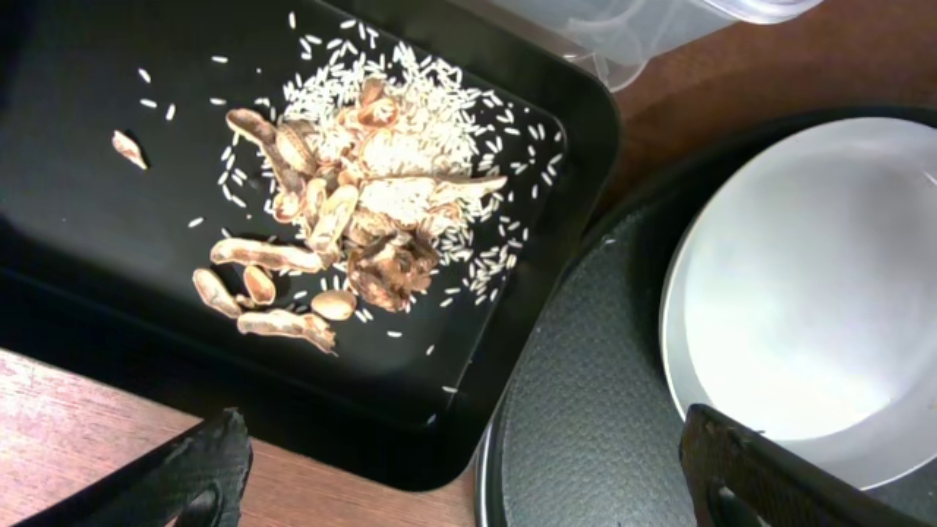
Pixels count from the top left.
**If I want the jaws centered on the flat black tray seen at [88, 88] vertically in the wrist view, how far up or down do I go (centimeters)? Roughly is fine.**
5 cm up

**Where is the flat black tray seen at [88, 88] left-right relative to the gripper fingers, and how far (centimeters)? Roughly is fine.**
16 cm to the left

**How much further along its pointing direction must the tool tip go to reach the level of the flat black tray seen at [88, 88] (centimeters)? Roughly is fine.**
About 14 cm

